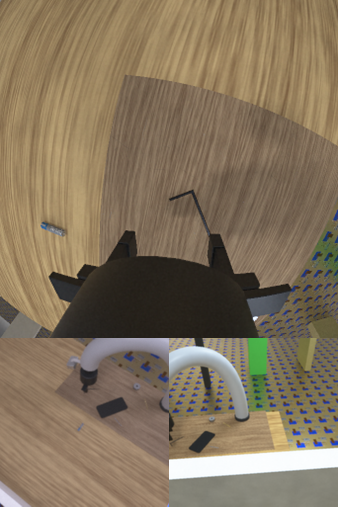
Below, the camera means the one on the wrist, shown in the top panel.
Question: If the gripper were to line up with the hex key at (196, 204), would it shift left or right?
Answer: right

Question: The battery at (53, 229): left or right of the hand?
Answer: left

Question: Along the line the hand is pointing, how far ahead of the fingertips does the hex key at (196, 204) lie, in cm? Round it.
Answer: 7

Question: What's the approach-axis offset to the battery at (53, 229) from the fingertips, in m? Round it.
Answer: 0.06

